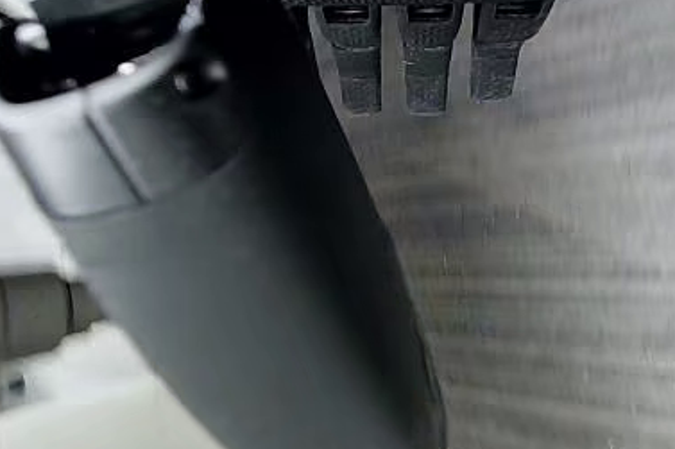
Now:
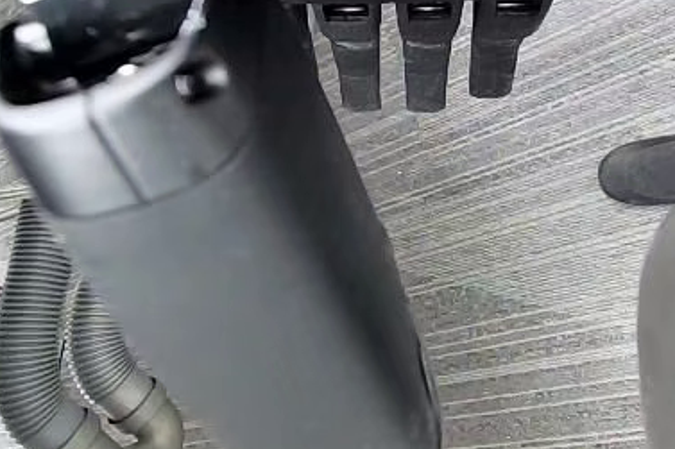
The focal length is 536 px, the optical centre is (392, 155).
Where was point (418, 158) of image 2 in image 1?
hidden
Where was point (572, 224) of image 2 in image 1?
[634, 163]
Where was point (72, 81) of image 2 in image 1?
on the gripper
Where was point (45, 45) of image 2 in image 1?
on the gripper
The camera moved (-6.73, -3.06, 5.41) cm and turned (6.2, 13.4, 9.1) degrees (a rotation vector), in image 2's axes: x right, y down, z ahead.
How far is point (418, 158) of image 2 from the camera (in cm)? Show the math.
In image 1: hidden, so can't triangulate
Estimated depth ≈ 66.2 cm
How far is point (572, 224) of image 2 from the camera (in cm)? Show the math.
In image 1: (634, 163)
Lens distortion: small
With the camera's turn undone = (634, 163) rotated by (-6.2, -13.4, -9.1) degrees = (499, 192)
Shift in x = 499 - 572 = -73 px
Pixels from centre = 499 - 392 = 107 px
Depth = (focal length * move right - pixels from centre * move ahead) / shift = (536 * (-6.73) - 107 * 5.41) / (-73) = (-3607.28 - 578.87) / (-73) = -4186.15 / (-73) = 57.3 cm
